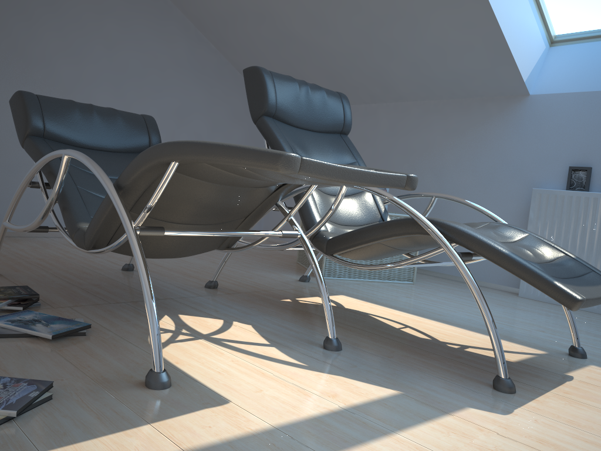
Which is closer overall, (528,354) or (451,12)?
(528,354)

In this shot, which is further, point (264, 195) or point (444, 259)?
point (444, 259)

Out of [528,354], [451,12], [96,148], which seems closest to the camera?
[528,354]

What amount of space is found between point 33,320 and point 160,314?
1.73 ft

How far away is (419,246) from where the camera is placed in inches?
93.0

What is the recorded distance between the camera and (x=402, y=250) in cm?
247

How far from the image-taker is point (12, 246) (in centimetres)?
369

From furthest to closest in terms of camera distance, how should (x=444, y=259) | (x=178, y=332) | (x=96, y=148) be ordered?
(x=444, y=259) > (x=96, y=148) > (x=178, y=332)

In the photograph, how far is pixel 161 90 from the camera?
4.94 m

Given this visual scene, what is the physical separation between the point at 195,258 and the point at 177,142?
2584 millimetres

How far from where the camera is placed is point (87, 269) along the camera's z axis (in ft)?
10.3

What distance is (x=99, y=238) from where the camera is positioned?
1944 mm

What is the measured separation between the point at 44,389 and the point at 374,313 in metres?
1.76

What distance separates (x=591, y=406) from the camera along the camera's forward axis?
1.70m

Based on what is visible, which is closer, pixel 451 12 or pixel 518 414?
pixel 518 414

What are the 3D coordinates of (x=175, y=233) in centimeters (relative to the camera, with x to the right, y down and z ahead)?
(-42, 3, 175)

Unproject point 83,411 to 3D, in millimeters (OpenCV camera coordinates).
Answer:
(-539, 462, 1291)

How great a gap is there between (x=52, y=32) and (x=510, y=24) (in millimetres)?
3510

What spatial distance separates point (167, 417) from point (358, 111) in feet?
13.8

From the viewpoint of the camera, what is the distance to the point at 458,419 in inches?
58.4

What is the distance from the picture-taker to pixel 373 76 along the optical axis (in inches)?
180

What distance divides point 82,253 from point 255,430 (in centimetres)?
285

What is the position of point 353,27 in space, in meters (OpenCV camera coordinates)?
(0.42, -1.56, 4.12)
